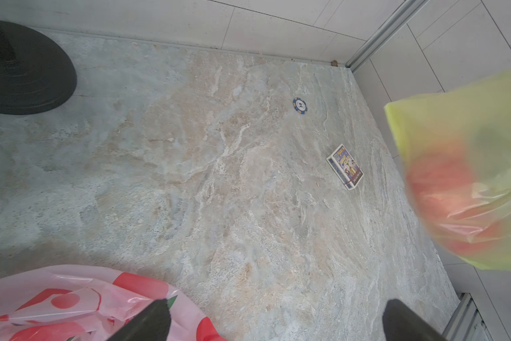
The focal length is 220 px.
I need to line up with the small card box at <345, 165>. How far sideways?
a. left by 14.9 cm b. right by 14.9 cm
b. right by 14.9 cm
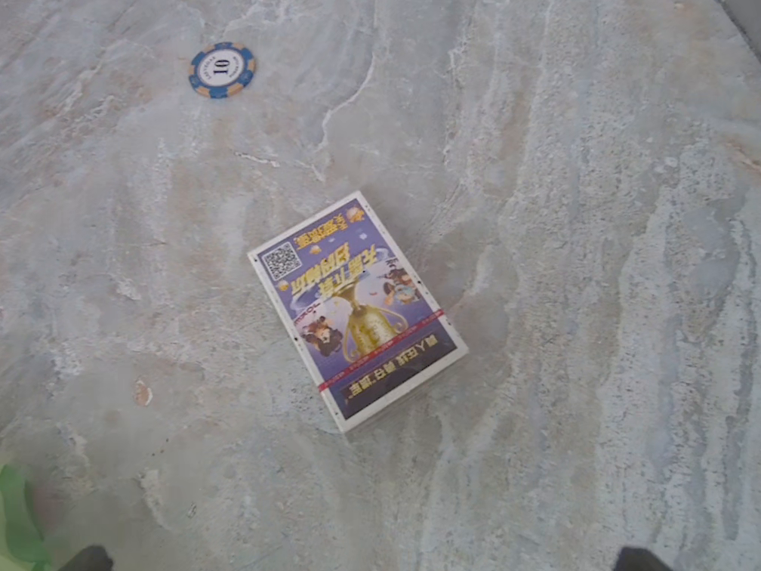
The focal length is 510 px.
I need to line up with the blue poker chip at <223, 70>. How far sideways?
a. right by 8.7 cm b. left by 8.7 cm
b. left by 8.7 cm
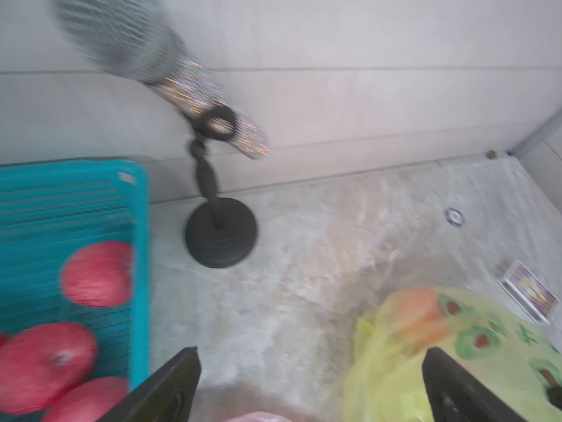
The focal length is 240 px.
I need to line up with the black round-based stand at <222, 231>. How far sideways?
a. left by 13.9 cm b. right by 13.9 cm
a. left by 13.9 cm
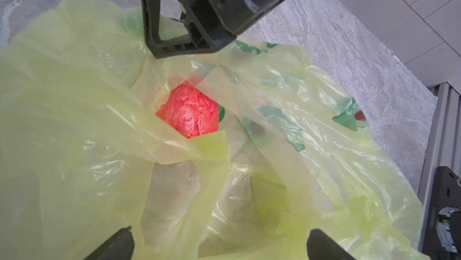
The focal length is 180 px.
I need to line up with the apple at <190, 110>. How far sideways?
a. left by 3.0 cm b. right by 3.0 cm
a. left by 3.0 cm
